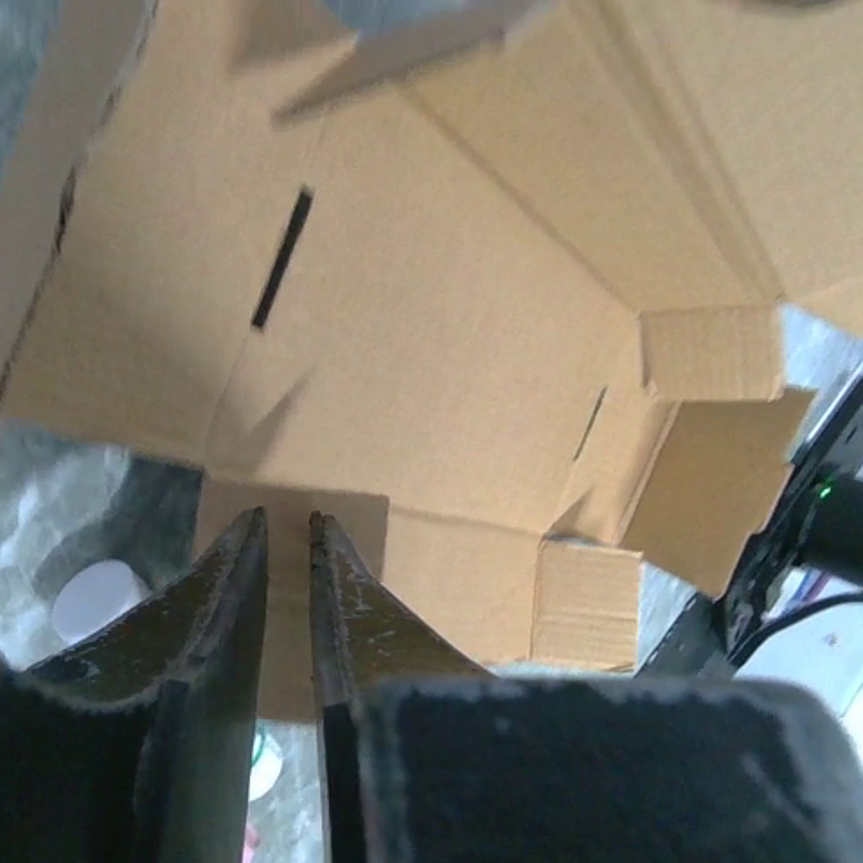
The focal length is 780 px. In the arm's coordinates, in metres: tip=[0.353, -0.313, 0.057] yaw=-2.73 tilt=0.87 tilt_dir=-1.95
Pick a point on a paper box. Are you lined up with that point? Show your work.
Paper box: pixel (392, 268)
Going straight down, the gripper lands at: (288, 527)
Error right in the image ≈ 0.051 m
Error up in the image ≈ 0.043 m
Image right, in the arm's axes = (cos(yaw), sin(yaw)) = (cos(-2.73), sin(-2.73)) = (-0.916, -0.400)
Image up, in the arm's axes = (-sin(yaw), cos(yaw)) = (0.400, -0.916)
Move = error right × image right + error up × image up = 0.051 × (-0.916, -0.400) + 0.043 × (0.400, -0.916) = (-0.030, -0.060) m
Goal = tip + move = (0.353, -0.313) + (-0.030, -0.060) = (0.323, -0.373) m
Distance to move = √((-0.030)² + (-0.060)²) = 0.067 m
Lined up (within 0.02 m)? 0.067 ≥ 0.02, so no
